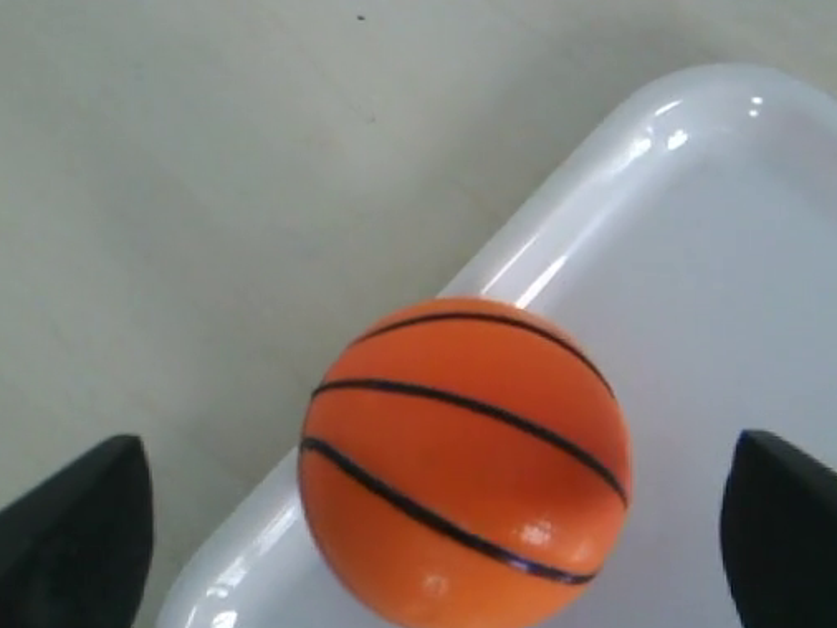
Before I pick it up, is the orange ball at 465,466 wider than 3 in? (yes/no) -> No
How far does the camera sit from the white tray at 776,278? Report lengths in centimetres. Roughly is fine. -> Roughly 19 cm.
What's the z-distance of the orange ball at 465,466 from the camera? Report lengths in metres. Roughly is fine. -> The camera is 0.12 m from the orange ball at 465,466.
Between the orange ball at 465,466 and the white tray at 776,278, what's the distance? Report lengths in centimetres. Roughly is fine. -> 10 cm
